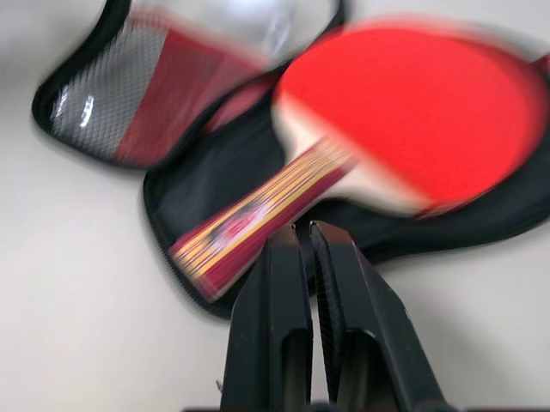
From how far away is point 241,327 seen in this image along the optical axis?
0.063 metres

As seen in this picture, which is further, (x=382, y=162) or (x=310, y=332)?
(x=382, y=162)

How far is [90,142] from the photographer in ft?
0.708

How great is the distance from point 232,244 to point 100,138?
131 millimetres

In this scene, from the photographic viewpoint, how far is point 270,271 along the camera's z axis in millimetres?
71

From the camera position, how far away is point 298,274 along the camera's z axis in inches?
2.80

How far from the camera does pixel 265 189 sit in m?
0.164

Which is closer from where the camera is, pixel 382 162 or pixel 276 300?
pixel 276 300

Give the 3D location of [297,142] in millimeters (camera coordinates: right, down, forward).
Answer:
(15, -35, 187)

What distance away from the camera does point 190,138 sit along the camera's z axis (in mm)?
203

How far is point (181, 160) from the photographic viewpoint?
0.200 m

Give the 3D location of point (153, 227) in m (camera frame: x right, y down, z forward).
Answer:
(-0.062, 0.012, 0.180)

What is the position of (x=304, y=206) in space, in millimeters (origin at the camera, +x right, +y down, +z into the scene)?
(16, 0, 162)

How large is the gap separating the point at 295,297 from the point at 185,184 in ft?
0.455

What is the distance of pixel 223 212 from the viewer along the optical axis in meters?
0.159

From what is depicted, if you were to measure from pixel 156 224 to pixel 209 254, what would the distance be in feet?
0.165

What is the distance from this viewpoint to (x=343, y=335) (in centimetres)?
6.1

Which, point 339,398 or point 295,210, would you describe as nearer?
point 339,398

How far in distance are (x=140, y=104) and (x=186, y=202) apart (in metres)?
0.088

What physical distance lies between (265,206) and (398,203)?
6.5cm

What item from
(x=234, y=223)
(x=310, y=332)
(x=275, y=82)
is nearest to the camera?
(x=310, y=332)

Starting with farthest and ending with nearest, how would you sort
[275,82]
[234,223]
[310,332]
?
[275,82]
[234,223]
[310,332]

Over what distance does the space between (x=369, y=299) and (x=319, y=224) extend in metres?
0.029
